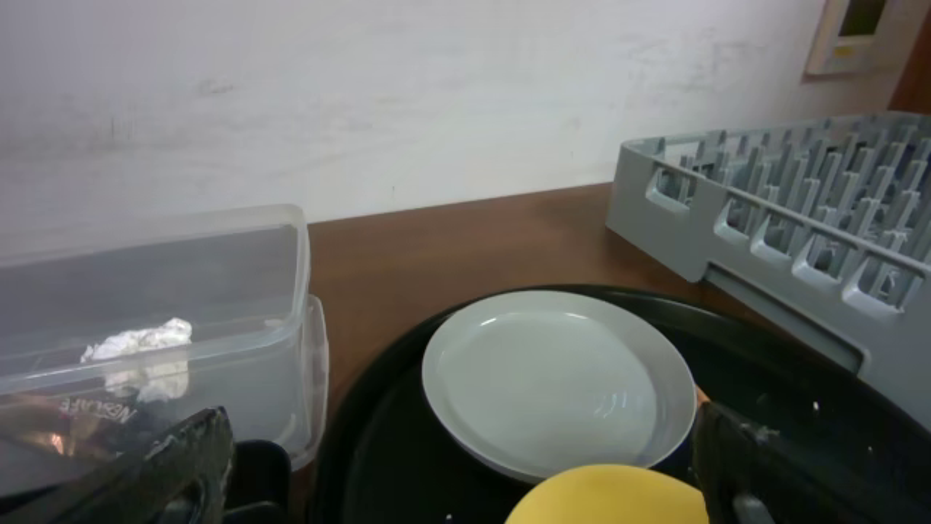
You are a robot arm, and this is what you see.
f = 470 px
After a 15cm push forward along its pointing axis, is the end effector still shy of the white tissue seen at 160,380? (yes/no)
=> No
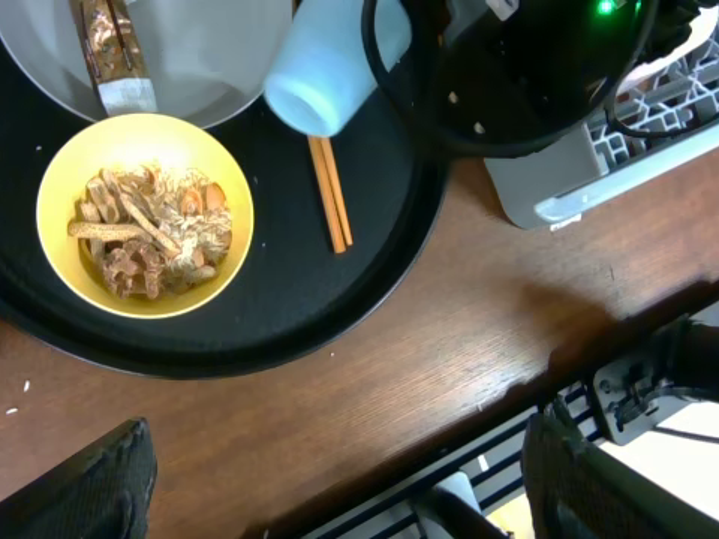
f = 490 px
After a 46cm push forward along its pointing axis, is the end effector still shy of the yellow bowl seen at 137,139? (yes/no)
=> No
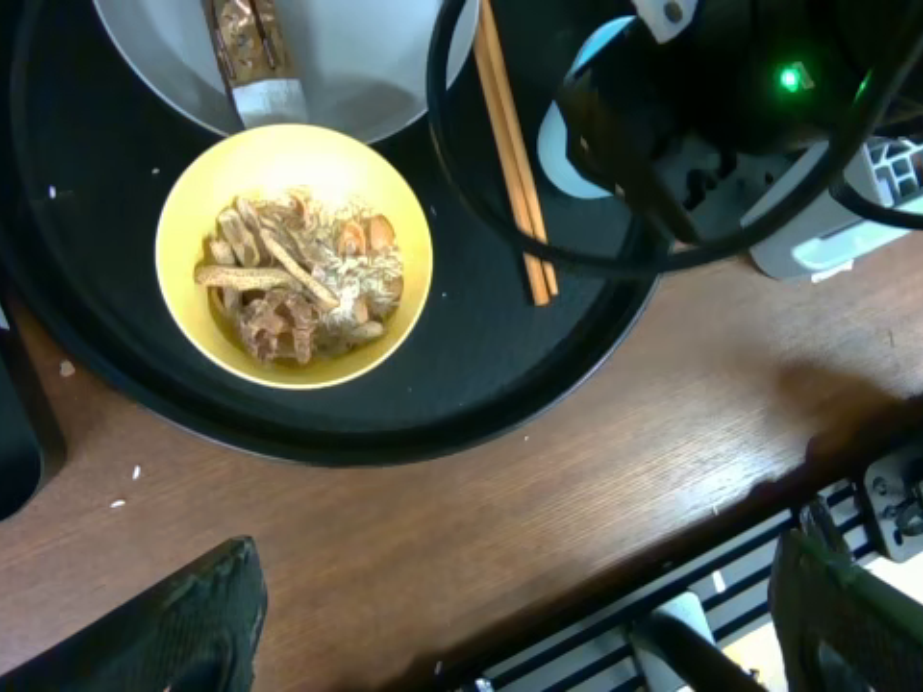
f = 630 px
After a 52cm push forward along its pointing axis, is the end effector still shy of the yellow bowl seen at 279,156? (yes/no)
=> No
